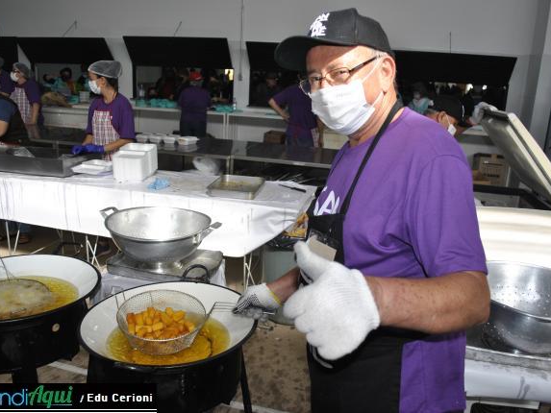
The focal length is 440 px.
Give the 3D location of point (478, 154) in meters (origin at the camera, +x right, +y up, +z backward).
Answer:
(3.13, 0.81, -6.73)

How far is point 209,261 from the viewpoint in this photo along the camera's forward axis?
2.08 metres

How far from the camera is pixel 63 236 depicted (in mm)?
4568

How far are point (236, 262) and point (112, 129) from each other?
161 cm

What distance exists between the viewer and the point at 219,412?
2116mm

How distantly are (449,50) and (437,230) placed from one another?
278 inches

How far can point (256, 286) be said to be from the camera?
1.36 meters

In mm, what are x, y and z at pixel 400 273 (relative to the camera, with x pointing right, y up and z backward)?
(273, -146, -955)

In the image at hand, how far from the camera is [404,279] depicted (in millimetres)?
770

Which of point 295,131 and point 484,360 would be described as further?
point 295,131

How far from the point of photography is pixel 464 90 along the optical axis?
7455 mm

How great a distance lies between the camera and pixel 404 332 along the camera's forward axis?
3.31ft

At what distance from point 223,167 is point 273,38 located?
2.83m

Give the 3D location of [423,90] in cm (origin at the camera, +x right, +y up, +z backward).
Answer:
(226, 177, -666)

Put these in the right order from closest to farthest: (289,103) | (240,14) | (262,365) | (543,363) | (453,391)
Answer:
(453,391)
(543,363)
(262,365)
(289,103)
(240,14)

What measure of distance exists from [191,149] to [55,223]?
84.4 inches

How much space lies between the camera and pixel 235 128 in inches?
325

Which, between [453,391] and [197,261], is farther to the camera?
[197,261]

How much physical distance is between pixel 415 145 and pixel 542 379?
3.03 feet

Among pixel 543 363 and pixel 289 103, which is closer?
pixel 543 363

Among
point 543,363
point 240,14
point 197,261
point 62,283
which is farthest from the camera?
point 240,14

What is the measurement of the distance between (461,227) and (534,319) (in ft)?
2.18

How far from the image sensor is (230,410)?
215 cm
